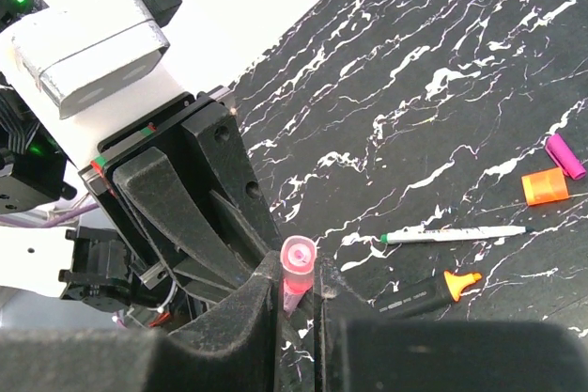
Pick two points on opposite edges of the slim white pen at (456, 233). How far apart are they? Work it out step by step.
True span ≈ 12.8 cm
Edges: (380, 237), (526, 231)
Apparent span = √((526 − 380)² + (237 − 231)²) = 146 px
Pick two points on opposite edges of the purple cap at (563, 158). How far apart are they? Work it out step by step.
True span ≈ 4.4 cm
Edges: (548, 136), (579, 179)
Apparent span = √((579 − 548)² + (179 − 136)²) = 53 px
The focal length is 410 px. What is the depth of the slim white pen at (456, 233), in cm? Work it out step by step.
Distance from the camera = focal length × true span ÷ apparent span = 410 × 12.8 ÷ 146 = 35.9 cm
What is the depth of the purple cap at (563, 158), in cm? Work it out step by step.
Distance from the camera = focal length × true span ÷ apparent span = 410 × 4.4 ÷ 53 = 34.0 cm
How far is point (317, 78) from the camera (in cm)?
53.6
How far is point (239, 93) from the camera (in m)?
0.618
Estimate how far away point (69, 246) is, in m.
0.433
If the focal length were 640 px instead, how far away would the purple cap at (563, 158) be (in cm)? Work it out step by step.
Distance from the camera = focal length × true span ÷ apparent span = 640 × 4.4 ÷ 53 = 53.1 cm
